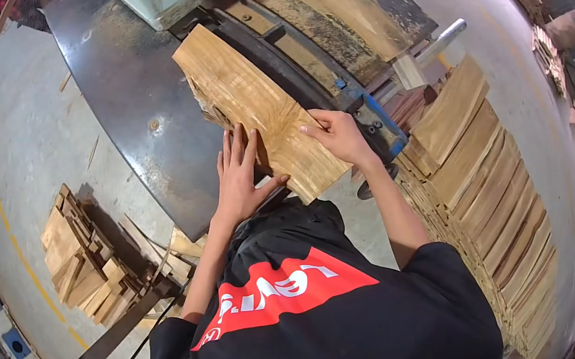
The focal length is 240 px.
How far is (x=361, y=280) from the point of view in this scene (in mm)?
228

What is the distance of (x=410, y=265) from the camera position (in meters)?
0.344

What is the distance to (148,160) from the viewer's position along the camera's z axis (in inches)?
20.27

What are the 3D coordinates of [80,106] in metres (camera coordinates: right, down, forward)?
(-1.519, -0.592, 1.247)

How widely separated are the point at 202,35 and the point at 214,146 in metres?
0.285

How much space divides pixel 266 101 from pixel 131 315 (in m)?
1.077

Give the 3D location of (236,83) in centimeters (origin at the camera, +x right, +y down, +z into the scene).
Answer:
(-10.6, -20.5, 47.9)

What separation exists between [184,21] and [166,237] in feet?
4.052

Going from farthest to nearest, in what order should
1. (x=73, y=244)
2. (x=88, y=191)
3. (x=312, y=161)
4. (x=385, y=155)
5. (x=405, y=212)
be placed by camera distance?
(x=88, y=191)
(x=73, y=244)
(x=385, y=155)
(x=312, y=161)
(x=405, y=212)

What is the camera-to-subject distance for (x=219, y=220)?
0.420m

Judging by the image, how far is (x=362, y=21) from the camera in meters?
0.516

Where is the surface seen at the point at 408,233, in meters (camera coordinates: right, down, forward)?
(0.210, 0.088, 0.373)

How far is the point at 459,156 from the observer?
70.1cm

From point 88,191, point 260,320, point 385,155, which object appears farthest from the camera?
point 88,191

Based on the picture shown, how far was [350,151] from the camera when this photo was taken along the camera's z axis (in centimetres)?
39.2

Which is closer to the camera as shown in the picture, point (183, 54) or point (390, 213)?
point (390, 213)

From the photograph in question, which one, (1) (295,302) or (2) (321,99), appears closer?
(1) (295,302)

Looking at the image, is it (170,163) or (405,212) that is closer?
(405,212)

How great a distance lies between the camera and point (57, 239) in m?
0.929

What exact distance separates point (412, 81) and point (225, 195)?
547 mm

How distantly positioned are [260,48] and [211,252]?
475 mm

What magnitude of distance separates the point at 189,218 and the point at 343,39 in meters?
0.592

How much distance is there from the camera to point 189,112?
52.1 centimetres
